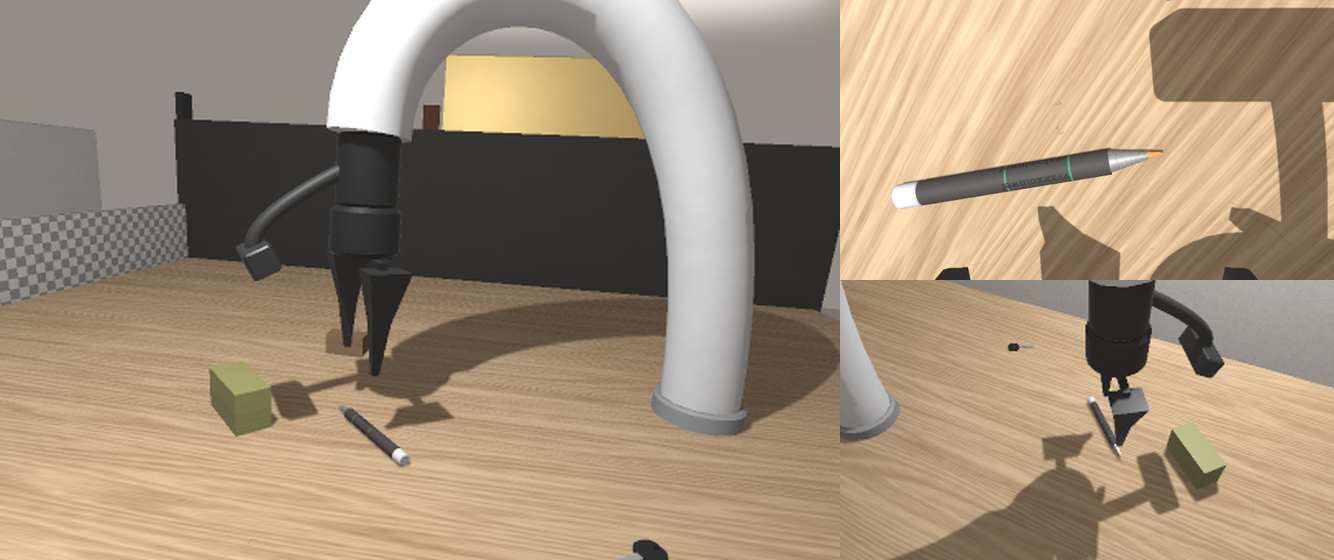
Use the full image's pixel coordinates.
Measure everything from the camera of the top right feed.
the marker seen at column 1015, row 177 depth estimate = 16.5 cm
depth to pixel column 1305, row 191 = 17.3 cm
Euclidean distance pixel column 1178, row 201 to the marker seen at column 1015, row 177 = 7.5 cm
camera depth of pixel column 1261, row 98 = 15.6 cm
